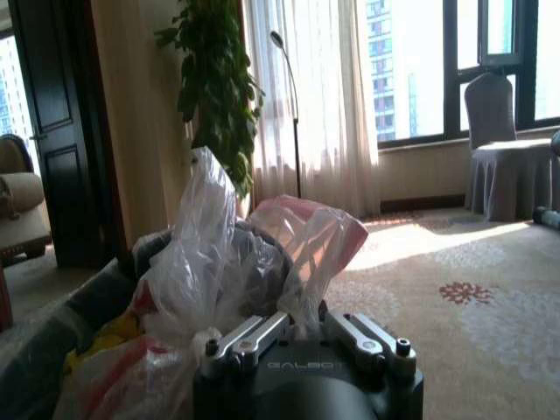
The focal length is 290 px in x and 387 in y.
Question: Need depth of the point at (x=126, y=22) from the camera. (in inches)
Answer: 87.5 in

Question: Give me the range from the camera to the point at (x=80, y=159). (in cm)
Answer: 232.5 cm

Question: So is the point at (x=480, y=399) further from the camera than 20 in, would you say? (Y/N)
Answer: Y

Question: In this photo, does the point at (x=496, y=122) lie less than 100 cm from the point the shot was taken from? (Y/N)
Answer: N

